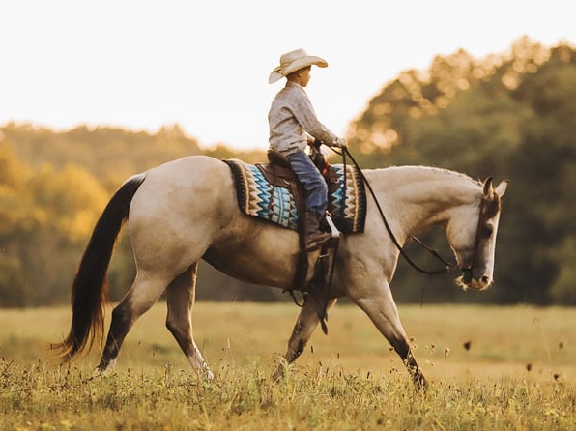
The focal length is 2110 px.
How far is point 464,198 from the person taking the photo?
21204mm

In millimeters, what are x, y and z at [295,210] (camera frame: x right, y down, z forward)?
(67, -49, 19485)

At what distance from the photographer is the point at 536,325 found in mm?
54757

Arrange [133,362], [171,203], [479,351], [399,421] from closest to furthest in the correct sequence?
1. [399,421]
2. [171,203]
3. [133,362]
4. [479,351]

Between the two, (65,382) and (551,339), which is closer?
(65,382)

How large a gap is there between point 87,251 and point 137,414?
188 inches

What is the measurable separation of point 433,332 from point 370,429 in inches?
1572

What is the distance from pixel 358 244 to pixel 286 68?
1.83 metres

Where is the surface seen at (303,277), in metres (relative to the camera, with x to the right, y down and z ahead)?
(0.15, 0.59, 19.95)

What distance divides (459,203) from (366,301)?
1902 mm

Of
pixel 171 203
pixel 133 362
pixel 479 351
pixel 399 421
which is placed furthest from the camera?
pixel 479 351

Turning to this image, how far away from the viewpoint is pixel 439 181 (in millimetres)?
21206

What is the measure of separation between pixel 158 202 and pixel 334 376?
240 cm

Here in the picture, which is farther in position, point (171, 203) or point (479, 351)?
point (479, 351)

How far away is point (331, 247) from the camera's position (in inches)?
777

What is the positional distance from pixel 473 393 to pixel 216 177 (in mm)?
2995

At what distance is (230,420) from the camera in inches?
570

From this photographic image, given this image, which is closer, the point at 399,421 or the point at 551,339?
the point at 399,421

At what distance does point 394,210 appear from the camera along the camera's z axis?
20820mm

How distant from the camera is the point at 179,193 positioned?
18.6 m

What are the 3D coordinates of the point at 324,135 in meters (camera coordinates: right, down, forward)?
(0.33, -0.73, 19.42)

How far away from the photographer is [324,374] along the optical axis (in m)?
19.3

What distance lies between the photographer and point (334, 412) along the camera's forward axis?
15723mm
